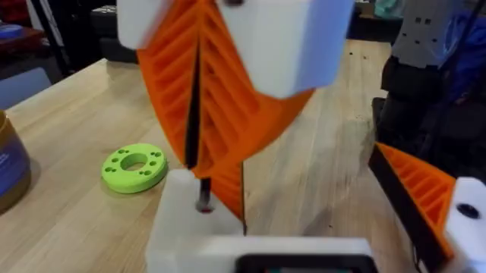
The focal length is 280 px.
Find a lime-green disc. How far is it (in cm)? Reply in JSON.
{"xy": [129, 181], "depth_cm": 36.7}
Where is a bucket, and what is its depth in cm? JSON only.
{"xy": [14, 158], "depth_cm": 34.7}
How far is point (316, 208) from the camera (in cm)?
35.5
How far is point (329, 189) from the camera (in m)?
0.379
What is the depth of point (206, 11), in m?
0.109
